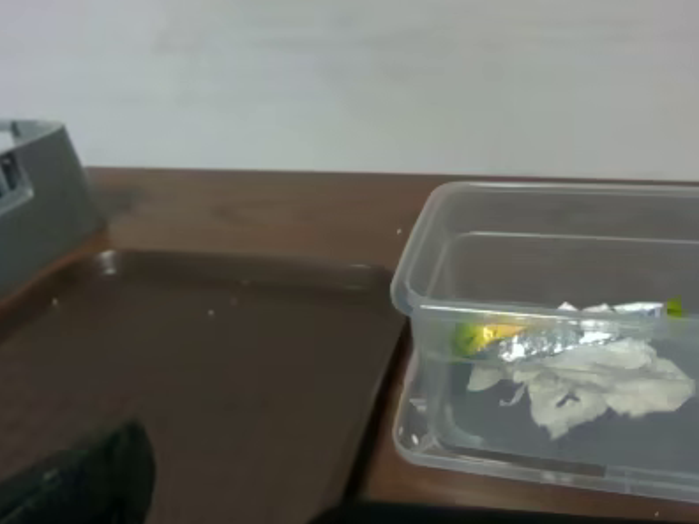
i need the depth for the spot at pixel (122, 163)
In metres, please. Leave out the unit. 0.718
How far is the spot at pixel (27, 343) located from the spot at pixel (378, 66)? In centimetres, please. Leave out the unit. 37.6
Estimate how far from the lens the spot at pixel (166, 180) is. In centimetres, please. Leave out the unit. 67.8
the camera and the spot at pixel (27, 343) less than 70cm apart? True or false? true
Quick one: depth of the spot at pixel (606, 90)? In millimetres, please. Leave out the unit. 498
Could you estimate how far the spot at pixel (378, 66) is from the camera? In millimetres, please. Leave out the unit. 557
